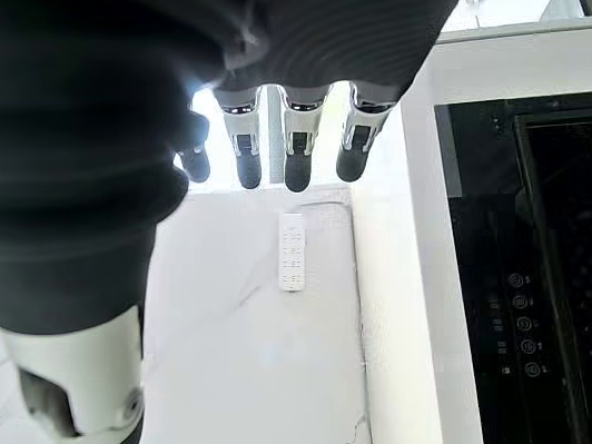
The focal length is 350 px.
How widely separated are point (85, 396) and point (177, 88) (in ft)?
0.205

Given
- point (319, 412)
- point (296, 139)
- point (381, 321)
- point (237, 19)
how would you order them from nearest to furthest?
1. point (237, 19)
2. point (296, 139)
3. point (381, 321)
4. point (319, 412)

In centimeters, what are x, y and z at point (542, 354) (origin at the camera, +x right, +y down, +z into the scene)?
(27.2, 14.8, 41.0)

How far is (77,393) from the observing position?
0.065m

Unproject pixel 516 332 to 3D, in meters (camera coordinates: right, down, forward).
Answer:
(0.248, 0.125, 0.416)

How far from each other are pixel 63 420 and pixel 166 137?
6.0 centimetres

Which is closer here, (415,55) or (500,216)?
(415,55)

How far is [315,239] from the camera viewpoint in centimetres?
94.4

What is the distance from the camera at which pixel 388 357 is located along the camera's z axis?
0.535 meters

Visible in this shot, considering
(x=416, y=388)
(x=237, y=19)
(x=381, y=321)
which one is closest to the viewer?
(x=237, y=19)

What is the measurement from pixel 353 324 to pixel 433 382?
1.726ft

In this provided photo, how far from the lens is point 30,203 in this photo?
0.048m

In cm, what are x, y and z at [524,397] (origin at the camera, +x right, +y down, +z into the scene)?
(24.8, 19.2, 40.0)

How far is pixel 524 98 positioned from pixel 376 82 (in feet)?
1.576

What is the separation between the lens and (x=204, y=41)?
0.060 meters

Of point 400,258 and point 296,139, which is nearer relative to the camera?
point 296,139

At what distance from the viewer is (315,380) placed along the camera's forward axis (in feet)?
2.827

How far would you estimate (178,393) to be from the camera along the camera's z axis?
865 mm

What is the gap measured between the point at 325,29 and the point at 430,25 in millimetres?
25

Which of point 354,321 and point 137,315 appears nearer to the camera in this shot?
point 137,315

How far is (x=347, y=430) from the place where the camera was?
0.831 meters

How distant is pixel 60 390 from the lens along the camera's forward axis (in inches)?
2.51
